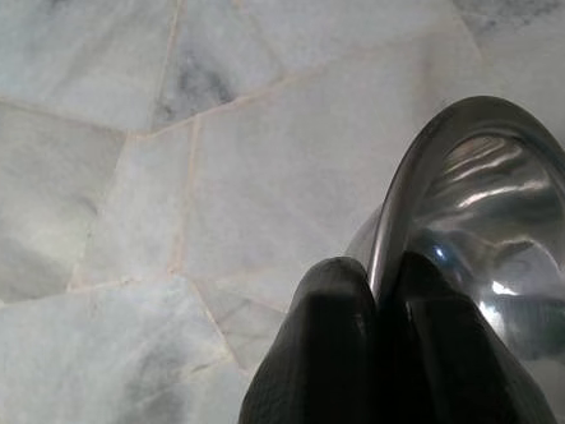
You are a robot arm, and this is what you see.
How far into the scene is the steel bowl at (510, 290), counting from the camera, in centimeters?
Around 16.4cm.

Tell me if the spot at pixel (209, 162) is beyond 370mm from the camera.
Yes.

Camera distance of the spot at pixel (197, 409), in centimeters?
69.9cm.

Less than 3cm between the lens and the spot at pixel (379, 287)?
No.

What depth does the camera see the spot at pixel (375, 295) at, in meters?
Approximately 0.081m.

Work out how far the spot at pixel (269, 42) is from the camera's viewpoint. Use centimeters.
The spot at pixel (269, 42) sits about 69.1cm away.

